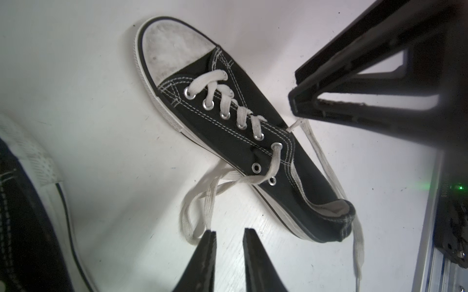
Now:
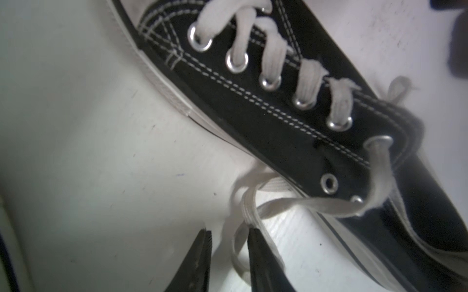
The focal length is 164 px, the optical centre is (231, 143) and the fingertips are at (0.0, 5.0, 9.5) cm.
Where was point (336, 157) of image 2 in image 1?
[260, 154]
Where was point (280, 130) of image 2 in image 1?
[231, 140]
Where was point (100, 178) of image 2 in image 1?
[123, 168]
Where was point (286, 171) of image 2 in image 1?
[234, 162]
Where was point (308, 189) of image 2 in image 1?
[246, 172]
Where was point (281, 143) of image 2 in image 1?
[231, 147]
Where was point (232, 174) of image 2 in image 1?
[205, 168]
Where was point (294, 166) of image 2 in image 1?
[238, 159]
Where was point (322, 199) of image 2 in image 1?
[252, 176]
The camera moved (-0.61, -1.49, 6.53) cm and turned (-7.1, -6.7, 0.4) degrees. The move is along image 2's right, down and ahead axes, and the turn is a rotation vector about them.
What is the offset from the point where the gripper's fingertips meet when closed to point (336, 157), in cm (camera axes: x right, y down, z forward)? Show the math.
Match in image 1: (260, 154)
Lens distortion: small
Without the rotation = (260, 154) rotated by (7.1, 6.7, -0.4) degrees = (280, 133)
Disparity in x = 280 - 336 = -56 px
Pixels from centre = 280 - 231 = 49 px
Depth = (focal length · move right - pixels from centre · move ahead) / disparity = (164 · (-0.61) - 49 · 6.53) / (-56) = (-100.04 - 319.97) / (-56) = -420.01 / (-56) = 7.5 cm
Right of the camera = (x - centre x) · depth / focal length = (336 - 231) · 7.5 / 164 = 4.8 cm
Down from the camera = (y - centre y) · depth / focal length = (157 - 143) · 7.5 / 164 = 0.6 cm
Offset = (right, down, depth) - fingertips = (4.8, 0.6, 7.5) - (0.0, 5.0, 9.5) = (4.8, -4.4, -2.0) cm
Between the fingers? no
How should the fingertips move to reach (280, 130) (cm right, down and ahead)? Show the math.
Match in image 1: (231, 140)
Lens distortion: small
Without the rotation = (231, 140) rotated by (7.1, 6.7, -0.4) degrees = (250, 119)
Disparity in x = 250 - 280 = -30 px
Pixels from centre = 250 - 231 = 19 px
Depth = (focal length · move right - pixels from centre · move ahead) / disparity = (164 · (-0.61) - 19 · 6.53) / (-30) = (-100.04 - 124.07) / (-30) = -224.11 / (-30) = 7.5 cm
Right of the camera = (x - centre x) · depth / focal length = (280 - 231) · 7.5 / 164 = 2.2 cm
Down from the camera = (y - centre y) · depth / focal length = (130 - 143) · 7.5 / 164 = -0.6 cm
Offset = (right, down, depth) - fingertips = (2.2, -0.6, 7.5) - (0.0, 5.0, 9.5) = (2.2, -5.6, -2.0) cm
Between the fingers? no
